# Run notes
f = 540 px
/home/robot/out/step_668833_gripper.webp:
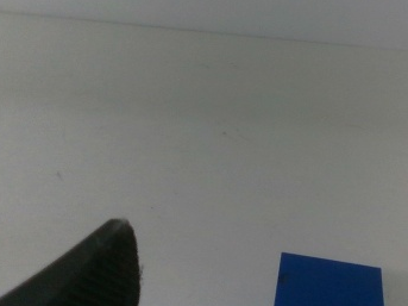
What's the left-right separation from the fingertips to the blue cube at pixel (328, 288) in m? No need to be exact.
0.02 metres right
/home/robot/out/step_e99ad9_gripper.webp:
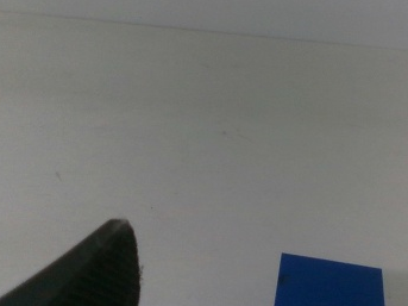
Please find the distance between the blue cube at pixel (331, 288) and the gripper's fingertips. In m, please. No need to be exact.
about 0.14 metres
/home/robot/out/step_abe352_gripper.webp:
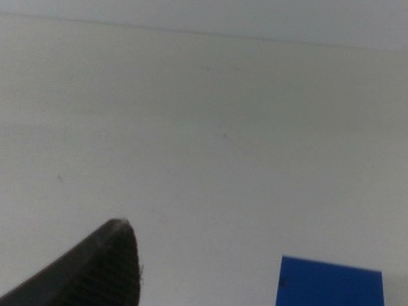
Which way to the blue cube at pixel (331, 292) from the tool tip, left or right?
right
